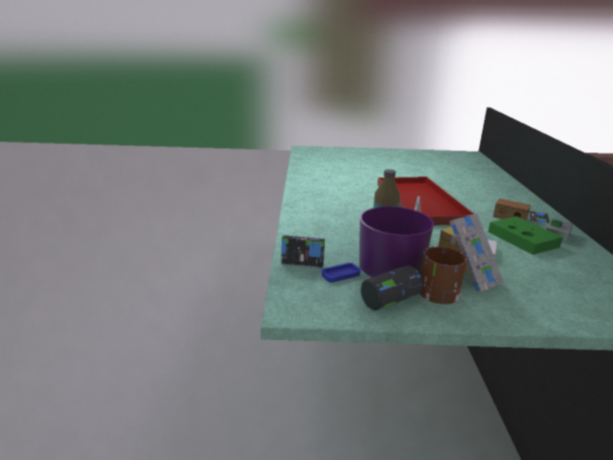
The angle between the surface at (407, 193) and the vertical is 90 deg.
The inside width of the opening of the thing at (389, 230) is 6.4 in.
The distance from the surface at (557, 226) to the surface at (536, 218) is 5.7 in.
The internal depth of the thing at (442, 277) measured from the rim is 3.5 in.
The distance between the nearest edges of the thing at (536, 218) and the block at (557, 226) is 1.7 in.
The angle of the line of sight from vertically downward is 65 deg.
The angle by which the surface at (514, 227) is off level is 4 deg.
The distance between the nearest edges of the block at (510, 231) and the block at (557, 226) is 0.6 in.
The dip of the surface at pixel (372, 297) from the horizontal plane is 90 deg.
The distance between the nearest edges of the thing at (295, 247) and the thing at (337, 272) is 0.9 in.
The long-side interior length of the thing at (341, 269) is 3.0 in.
